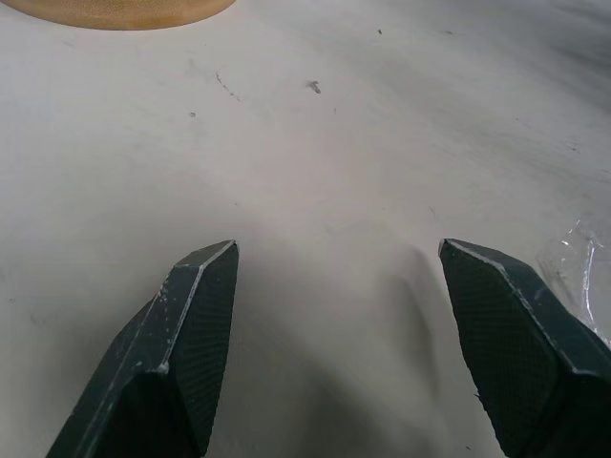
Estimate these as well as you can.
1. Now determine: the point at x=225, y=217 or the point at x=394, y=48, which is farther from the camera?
point at x=394, y=48
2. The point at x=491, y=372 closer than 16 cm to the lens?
Yes
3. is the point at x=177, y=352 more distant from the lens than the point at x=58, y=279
No
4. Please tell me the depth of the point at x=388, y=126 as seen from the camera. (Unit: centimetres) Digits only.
15.3
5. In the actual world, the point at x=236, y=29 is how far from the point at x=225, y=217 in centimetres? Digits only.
10.7
